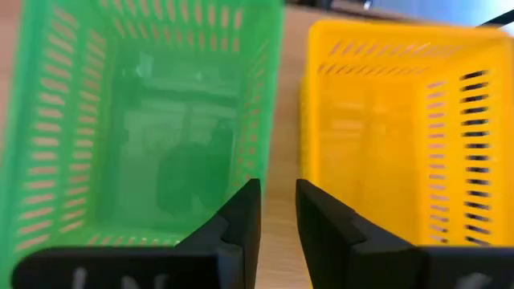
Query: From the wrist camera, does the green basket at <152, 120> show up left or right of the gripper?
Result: left
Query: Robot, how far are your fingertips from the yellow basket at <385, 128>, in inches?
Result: 5.2
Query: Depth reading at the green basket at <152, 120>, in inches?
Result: 6.9
